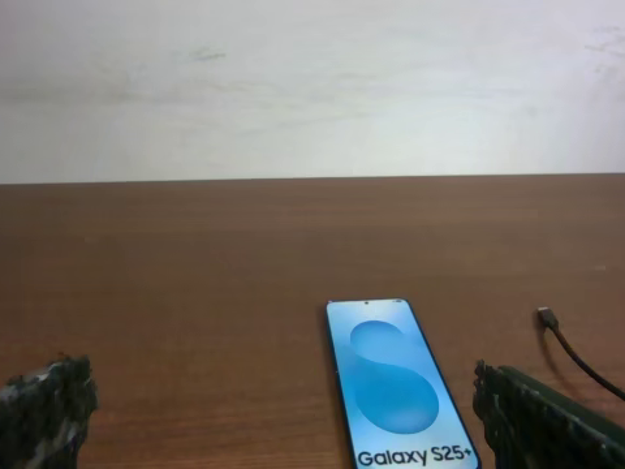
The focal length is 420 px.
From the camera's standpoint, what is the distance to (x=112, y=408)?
0.277 meters

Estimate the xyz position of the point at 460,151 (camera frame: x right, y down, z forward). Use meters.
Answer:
(0.220, -0.123, 0.641)

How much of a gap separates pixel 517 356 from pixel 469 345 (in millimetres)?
36

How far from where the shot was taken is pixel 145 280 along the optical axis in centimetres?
40.1

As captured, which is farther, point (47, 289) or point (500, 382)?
point (47, 289)

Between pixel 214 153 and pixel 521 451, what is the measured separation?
0.569 meters

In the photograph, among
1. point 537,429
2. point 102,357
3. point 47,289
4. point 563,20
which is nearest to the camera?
point 537,429

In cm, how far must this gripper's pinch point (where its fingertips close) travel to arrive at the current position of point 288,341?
24.9

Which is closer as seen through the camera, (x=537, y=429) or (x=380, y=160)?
(x=537, y=429)

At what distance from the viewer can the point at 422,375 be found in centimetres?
30.7

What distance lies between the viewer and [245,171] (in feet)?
2.026

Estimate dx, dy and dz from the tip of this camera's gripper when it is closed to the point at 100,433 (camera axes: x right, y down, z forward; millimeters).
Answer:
(-130, 93, 167)

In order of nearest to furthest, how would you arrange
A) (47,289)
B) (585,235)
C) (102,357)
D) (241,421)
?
(241,421) → (102,357) → (47,289) → (585,235)

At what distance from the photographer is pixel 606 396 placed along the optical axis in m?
0.306

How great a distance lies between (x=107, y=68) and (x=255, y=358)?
432 mm

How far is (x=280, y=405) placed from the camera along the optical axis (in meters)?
0.287

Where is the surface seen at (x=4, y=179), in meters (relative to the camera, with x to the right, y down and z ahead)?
(-0.441, -0.079, 0.581)

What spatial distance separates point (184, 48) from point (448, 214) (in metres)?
0.396

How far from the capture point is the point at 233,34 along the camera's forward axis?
20.83 inches

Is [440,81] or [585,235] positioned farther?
[440,81]

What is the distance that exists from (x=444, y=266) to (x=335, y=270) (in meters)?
0.114

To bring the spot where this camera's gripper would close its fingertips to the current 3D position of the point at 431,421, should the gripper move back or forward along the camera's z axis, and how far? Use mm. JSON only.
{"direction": "forward", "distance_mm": 181}

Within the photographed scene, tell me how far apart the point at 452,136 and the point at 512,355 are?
37.9 centimetres

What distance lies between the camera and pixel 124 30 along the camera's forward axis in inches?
20.15

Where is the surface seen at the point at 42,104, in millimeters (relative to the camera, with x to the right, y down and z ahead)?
(-358, -172, 541)

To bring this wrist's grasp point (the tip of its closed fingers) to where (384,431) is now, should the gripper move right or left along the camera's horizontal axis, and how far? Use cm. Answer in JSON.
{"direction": "right", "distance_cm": 5.1}

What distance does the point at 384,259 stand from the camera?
1.465 ft
